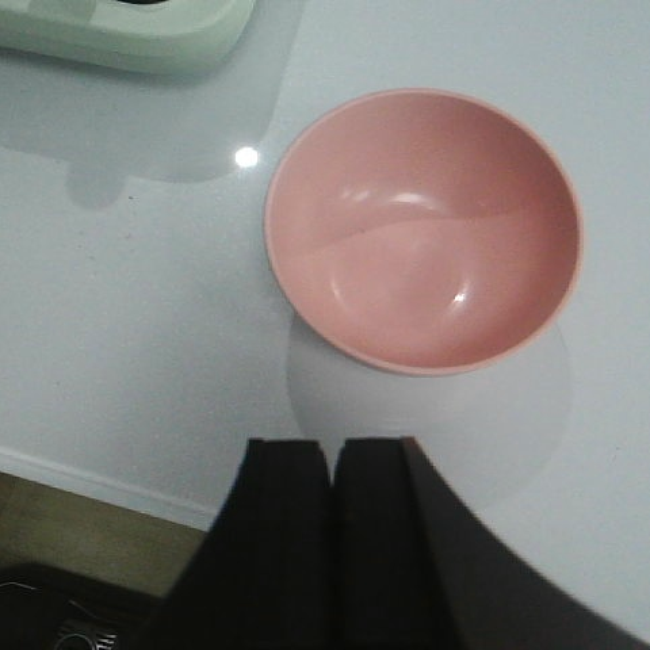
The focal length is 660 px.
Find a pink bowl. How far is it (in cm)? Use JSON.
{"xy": [424, 240], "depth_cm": 33.3}
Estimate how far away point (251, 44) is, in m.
0.389
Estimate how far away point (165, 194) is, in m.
0.353
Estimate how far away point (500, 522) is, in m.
0.297
